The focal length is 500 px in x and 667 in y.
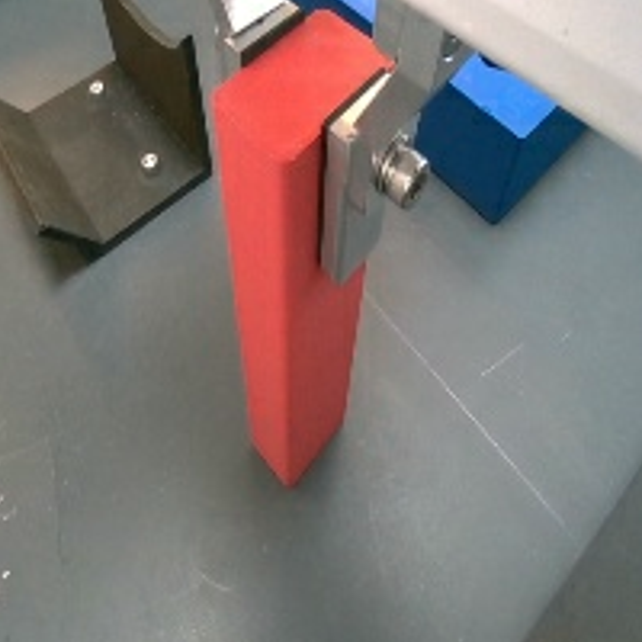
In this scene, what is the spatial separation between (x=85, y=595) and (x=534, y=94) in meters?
0.291

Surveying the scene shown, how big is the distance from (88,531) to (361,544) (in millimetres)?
123

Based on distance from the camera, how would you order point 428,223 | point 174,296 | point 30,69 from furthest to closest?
point 30,69, point 428,223, point 174,296

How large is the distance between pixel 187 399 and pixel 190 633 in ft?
0.269

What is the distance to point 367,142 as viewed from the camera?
0.383 ft

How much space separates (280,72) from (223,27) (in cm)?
1.8

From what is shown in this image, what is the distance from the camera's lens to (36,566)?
8.38 inches

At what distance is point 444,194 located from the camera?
315 millimetres

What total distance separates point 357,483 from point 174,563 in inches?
3.39

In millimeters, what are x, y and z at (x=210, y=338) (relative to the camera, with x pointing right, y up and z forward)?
(-60, -7, 266)

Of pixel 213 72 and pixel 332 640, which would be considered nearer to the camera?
pixel 332 640

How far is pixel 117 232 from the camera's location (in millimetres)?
287

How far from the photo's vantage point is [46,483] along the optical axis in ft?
0.750

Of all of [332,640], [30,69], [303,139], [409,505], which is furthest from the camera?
[30,69]

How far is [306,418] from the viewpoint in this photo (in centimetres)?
20.7

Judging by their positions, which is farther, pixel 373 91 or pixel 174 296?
pixel 174 296

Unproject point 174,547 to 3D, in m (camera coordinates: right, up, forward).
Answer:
(-0.065, -0.075, 0.219)

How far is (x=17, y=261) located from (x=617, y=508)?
0.326m

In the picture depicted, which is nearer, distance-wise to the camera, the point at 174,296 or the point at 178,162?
the point at 174,296

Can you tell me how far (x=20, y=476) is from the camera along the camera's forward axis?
9.03 inches

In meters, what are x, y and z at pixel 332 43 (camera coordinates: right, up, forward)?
(0.003, 0.055, 0.131)

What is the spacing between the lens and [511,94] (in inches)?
10.94

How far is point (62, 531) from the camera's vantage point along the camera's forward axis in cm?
22.0
